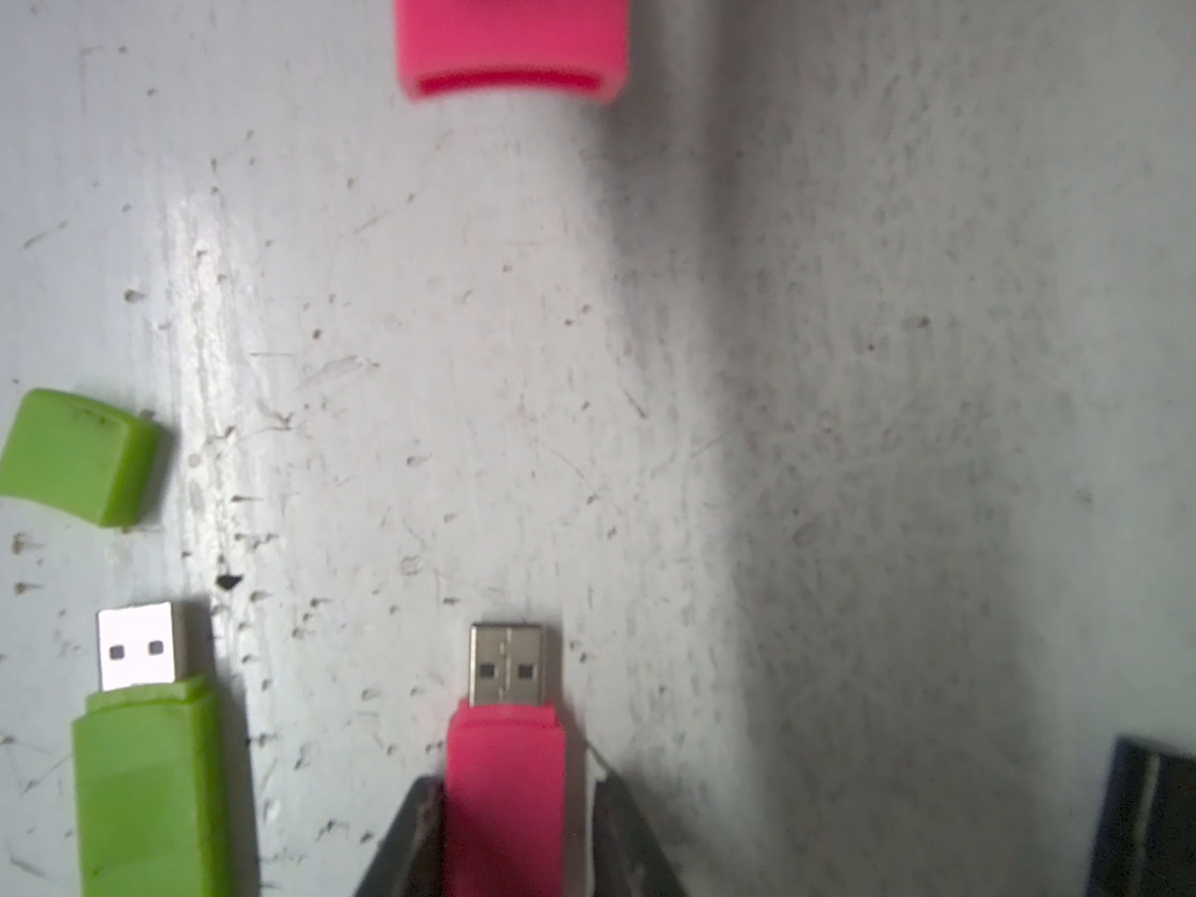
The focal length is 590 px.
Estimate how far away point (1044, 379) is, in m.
0.108
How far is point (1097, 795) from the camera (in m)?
0.103
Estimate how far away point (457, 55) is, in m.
0.046
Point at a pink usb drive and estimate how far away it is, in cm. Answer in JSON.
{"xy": [505, 17], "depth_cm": 4.5}
